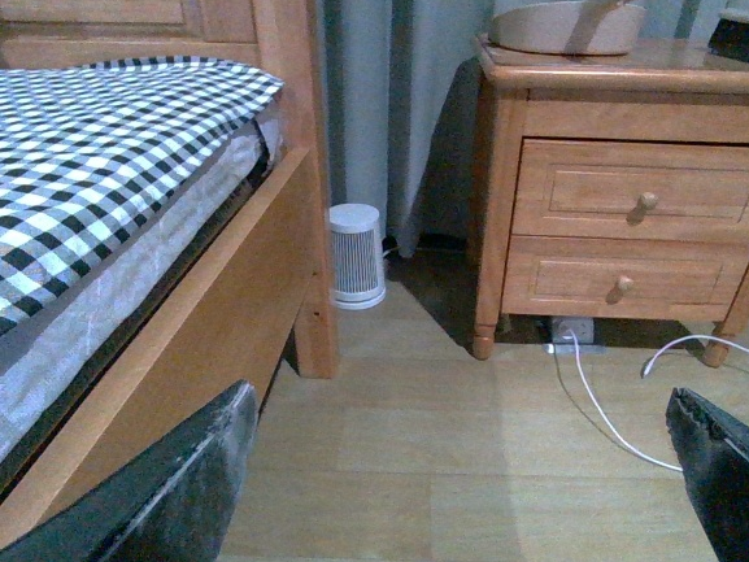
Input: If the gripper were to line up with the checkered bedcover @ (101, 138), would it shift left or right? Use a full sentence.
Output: With the gripper as reference, the checkered bedcover @ (101, 138) sits to the left.
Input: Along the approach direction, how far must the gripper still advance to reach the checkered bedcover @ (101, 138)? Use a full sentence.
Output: Projected onto the approach axis, the distance from the fingertips to the checkered bedcover @ (101, 138) comes to 280 millimeters.
